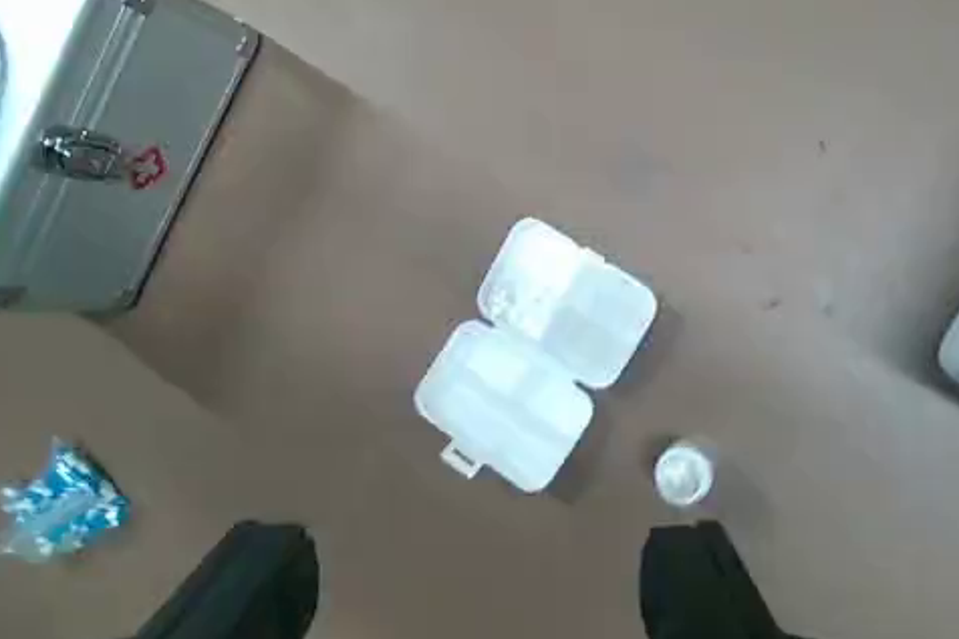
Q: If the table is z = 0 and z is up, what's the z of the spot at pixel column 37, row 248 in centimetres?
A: Its height is 11.3cm.
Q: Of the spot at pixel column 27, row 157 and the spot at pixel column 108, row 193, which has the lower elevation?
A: The spot at pixel column 108, row 193 is lower.
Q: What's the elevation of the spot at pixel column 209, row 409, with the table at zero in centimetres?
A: It's 0.0cm up.
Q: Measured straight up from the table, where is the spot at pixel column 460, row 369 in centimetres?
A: Its height is 1.5cm.
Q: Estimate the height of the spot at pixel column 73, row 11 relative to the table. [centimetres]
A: It's 15.4cm up.
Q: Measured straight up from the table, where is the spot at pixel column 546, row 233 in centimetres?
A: Its height is 1.8cm.
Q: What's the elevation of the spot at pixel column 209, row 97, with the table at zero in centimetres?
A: It's 2.9cm up.
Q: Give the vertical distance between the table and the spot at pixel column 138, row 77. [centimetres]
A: Its height is 9.8cm.
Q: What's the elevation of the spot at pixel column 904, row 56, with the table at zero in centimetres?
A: It's 0.0cm up.
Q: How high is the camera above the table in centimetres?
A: The camera is at 50.9cm.
